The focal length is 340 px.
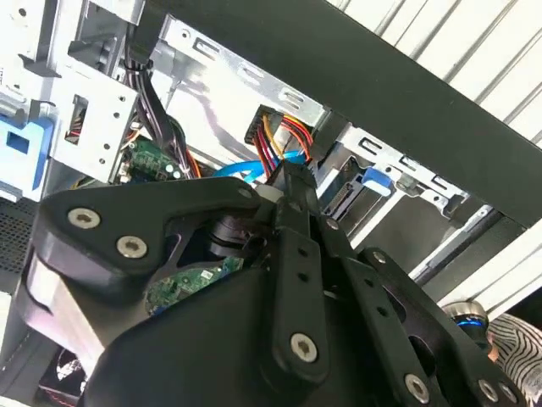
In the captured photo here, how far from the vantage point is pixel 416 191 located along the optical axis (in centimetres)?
19.7

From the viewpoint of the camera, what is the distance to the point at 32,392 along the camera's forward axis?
1.082ft

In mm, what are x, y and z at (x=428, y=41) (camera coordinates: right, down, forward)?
(144, -145, 300)

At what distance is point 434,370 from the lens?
9.3 centimetres

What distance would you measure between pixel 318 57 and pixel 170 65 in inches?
6.08

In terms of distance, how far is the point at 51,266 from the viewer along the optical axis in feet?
0.220

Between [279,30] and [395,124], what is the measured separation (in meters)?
0.068

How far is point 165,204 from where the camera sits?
0.088m

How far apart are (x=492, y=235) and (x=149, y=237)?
0.625 feet

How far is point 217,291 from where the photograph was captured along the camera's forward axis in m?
0.076

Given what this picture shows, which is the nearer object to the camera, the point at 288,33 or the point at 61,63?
the point at 288,33

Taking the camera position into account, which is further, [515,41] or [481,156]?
[515,41]

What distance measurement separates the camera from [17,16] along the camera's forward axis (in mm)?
152

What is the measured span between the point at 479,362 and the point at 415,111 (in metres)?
0.108

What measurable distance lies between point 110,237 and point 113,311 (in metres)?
0.015

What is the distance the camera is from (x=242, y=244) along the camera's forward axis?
0.111 meters

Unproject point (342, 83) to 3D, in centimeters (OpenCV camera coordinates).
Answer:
(3.3, -5.3, 14.9)

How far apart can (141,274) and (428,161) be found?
14.8 cm

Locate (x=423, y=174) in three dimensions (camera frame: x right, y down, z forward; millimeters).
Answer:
(81, -15, 176)

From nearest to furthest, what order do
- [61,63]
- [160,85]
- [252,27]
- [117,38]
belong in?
[252,27]
[61,63]
[117,38]
[160,85]

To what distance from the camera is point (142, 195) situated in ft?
0.285

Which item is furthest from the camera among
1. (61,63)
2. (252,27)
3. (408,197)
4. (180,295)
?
(180,295)

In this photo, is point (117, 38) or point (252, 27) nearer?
point (252, 27)
